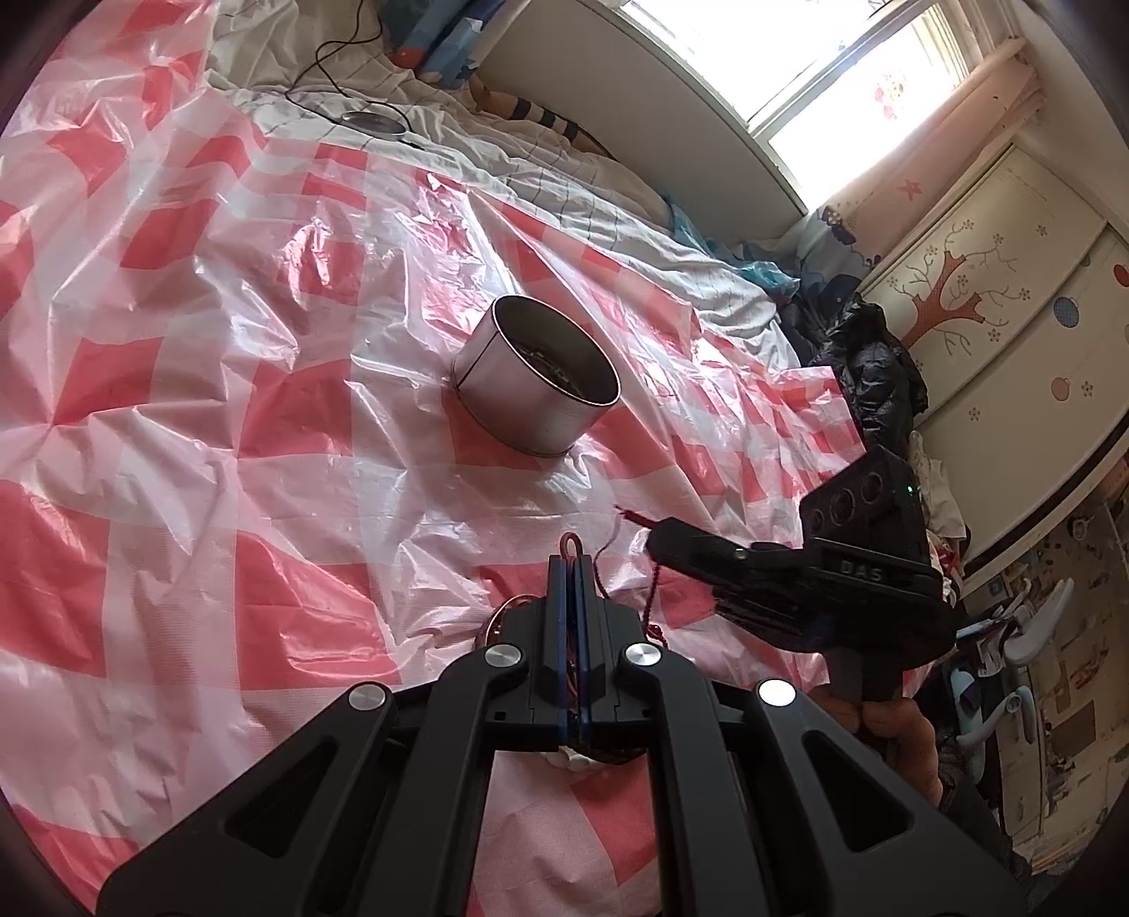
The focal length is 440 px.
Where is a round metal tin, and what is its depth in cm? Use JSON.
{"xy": [540, 378], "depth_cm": 22.5}
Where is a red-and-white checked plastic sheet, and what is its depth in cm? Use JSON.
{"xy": [212, 367], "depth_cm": 14.6}
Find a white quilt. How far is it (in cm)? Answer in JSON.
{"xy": [535, 162], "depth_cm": 69.9}
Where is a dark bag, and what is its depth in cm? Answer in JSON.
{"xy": [875, 367], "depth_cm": 86.9}
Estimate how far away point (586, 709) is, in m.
0.07
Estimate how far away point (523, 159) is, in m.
0.68
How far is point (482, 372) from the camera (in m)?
0.24
